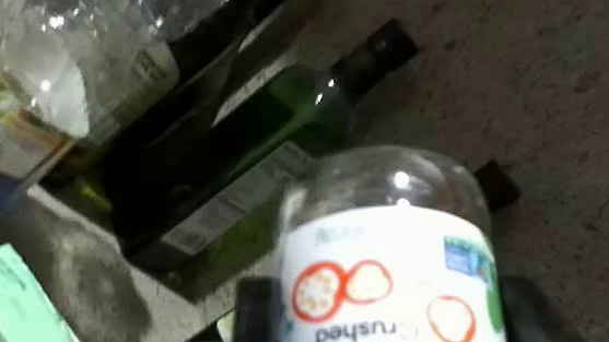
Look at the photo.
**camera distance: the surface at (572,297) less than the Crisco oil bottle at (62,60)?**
No

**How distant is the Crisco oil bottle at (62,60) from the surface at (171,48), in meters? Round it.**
~0.13 meters

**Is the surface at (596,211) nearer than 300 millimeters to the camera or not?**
No

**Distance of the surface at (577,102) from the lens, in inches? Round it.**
~23 inches

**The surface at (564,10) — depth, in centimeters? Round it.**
~62 centimeters

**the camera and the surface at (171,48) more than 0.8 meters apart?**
No

